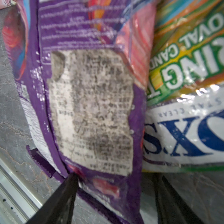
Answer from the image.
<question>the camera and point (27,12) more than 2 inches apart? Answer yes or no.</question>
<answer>yes</answer>
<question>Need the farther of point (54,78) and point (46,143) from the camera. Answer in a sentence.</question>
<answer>My answer is point (46,143).</answer>
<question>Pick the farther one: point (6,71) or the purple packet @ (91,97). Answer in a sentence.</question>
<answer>That would be point (6,71).</answer>
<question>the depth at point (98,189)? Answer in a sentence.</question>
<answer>That's 3.2 inches.</answer>
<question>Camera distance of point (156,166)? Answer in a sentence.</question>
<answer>It's 3.1 inches away.</answer>
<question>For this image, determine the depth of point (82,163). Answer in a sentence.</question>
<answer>Point (82,163) sits about 3.0 inches away.</answer>
